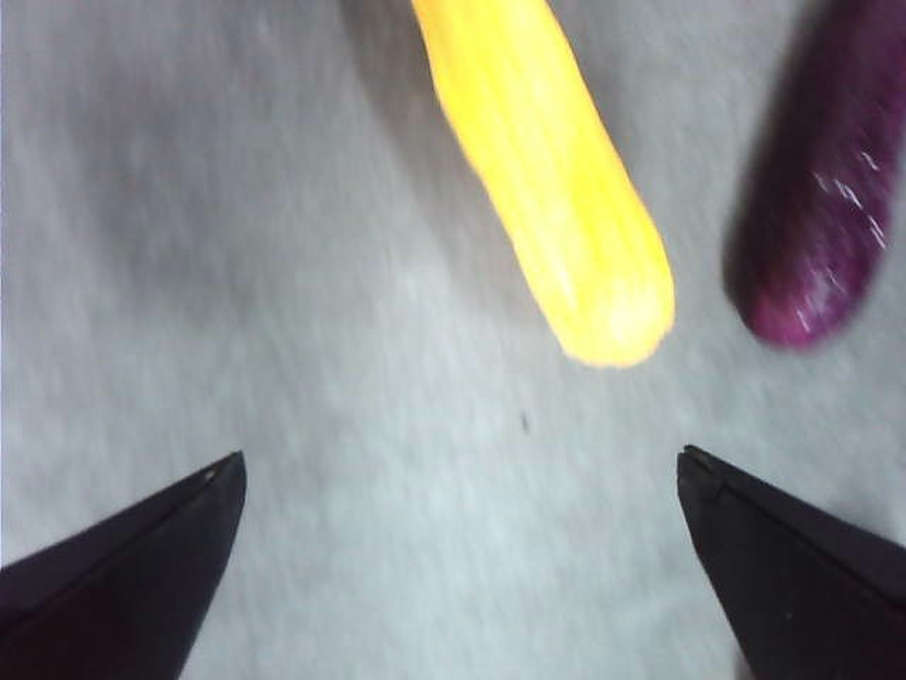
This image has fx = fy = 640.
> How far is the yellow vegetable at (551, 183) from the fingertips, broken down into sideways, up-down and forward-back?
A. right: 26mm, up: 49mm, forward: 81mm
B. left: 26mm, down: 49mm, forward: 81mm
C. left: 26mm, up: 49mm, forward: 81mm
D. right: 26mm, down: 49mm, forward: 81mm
A
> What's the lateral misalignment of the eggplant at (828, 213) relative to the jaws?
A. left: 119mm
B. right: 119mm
B
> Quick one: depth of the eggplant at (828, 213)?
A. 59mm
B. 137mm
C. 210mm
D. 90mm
C
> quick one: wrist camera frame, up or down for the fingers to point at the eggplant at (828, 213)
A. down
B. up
B
